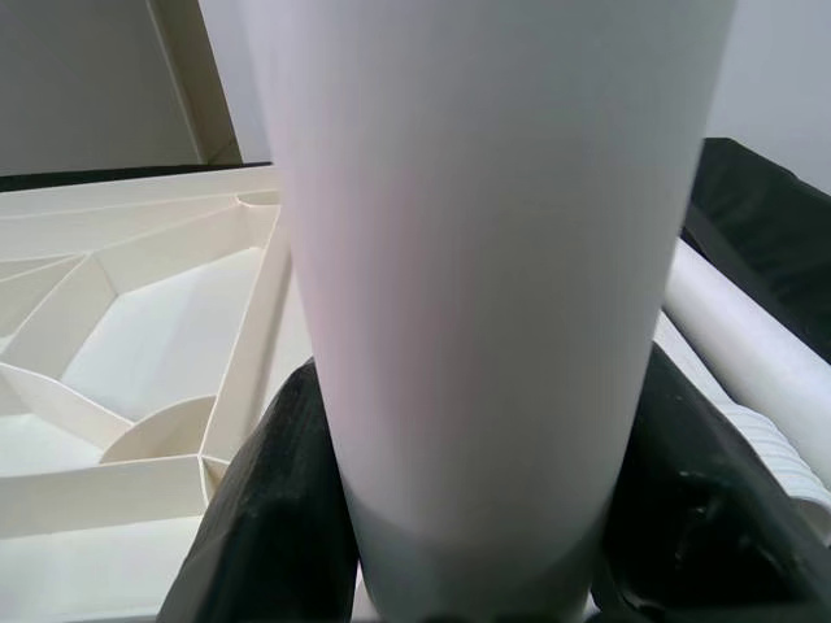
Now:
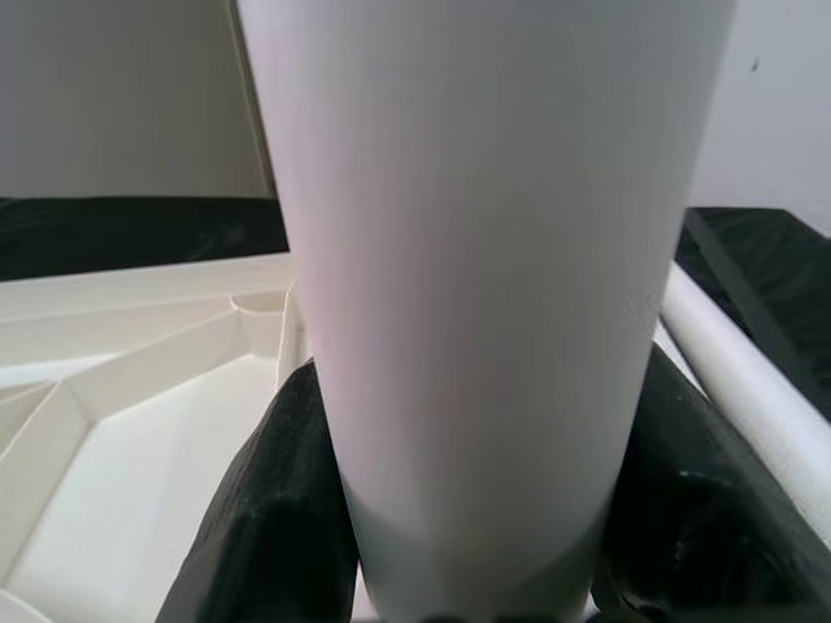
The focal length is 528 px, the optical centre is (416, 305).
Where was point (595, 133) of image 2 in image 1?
out of view
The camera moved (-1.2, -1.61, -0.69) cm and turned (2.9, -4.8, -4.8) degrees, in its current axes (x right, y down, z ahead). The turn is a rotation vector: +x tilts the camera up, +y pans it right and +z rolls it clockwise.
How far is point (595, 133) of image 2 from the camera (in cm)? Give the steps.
Same point in image 1: out of view, so can't triangulate
Estimated depth ≈ 4.7 cm
